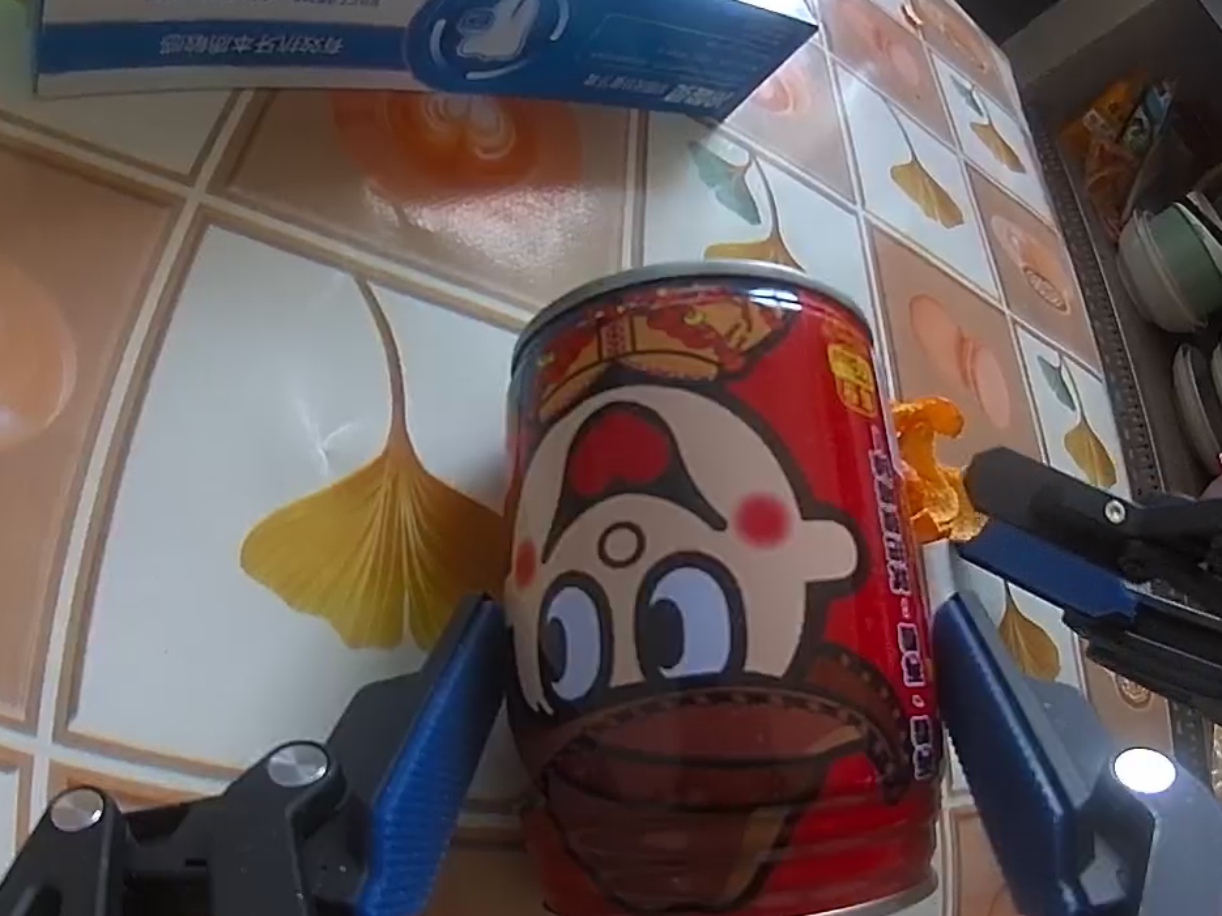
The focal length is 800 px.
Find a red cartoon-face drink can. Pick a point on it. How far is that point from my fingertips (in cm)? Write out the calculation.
Where the fingertips would meet: at (706, 624), depth ~ 13.1 cm
Red cartoon-face drink can: at (726, 718), depth ~ 8.6 cm
Ahead = object depth - fingertip depth = 8.6 - 13.1 = -4.5 cm
Right of the fingertips ~ 0.2 cm
Down from the fingertips ~ -0.1 cm
Total distance = sqrt(ahead**2 + right**2 + down**2) = sqrt((-4.5)**2 + 0.2**2 + (-0.1)**2) = 4.5 cm
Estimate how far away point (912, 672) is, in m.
0.098
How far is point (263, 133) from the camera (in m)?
0.135
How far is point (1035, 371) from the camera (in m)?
0.326
